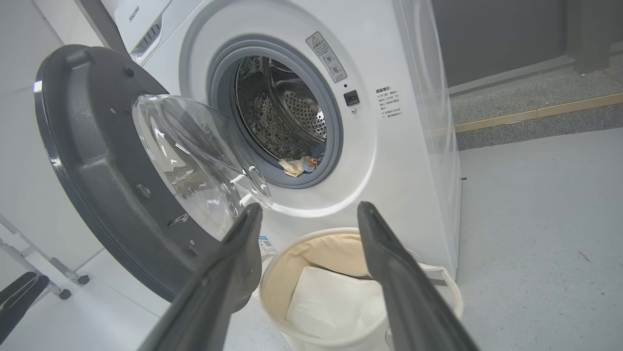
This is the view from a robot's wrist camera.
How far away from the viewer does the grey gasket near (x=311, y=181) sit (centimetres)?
Approx. 58.5 centimetres
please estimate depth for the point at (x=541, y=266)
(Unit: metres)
Approx. 0.512 metres
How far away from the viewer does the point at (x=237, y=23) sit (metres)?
Approx. 0.429 metres
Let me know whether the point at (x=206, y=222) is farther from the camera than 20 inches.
No
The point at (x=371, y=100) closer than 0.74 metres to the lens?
Yes
